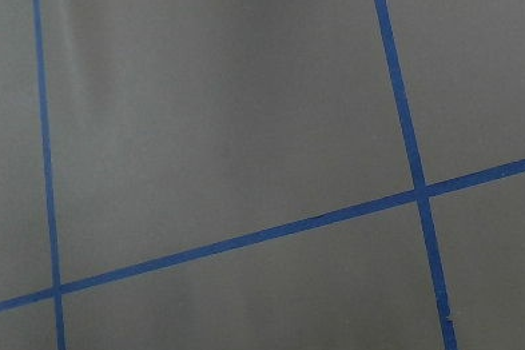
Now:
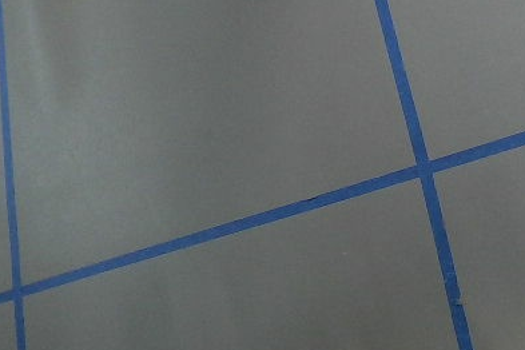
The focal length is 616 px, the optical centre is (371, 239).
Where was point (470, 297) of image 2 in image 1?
[460, 314]
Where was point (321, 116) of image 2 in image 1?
[329, 139]
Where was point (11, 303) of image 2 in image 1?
[52, 300]
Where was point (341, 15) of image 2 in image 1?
[349, 42]
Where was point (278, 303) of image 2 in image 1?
[287, 312]
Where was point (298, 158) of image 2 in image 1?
[307, 178]
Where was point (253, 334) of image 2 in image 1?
[265, 339]
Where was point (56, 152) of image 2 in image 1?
[90, 163]
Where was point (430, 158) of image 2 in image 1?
[427, 183]
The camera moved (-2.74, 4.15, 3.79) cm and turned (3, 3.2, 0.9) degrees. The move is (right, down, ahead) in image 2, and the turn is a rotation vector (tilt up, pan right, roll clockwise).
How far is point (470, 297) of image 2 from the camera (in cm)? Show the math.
In image 1: (460, 314)
Lens distortion: small
With the camera's turn undone = (460, 314) rotated by (-3, -3.2, -0.9) degrees = (427, 345)
Disparity in y = 345 - 297 = 48 px
Pixels from centre = 345 - 239 = 106 px
Depth = (focal length · move down - pixels from centre · move ahead) / disparity = (616 · 4.15 - 106 · 3.79) / 48 = (2556.4 - 401.74) / 48 = 2154.66 / 48 = 44.9 cm
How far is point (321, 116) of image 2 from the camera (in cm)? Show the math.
In image 1: (329, 139)
Lens distortion: small
With the camera's turn undone = (329, 139) rotated by (-3, -3.2, -0.9) degrees = (293, 172)
Disparity in y = 172 - 116 = 56 px
Pixels from centre = 172 - 239 = -67 px
Depth = (focal length · move down - pixels from centre · move ahead) / disparity = (616 · 4.15 - (-67) · 3.79) / 56 = (2556.4 - (-253.93)) / 56 = 2810.33 / 56 = 50.2 cm
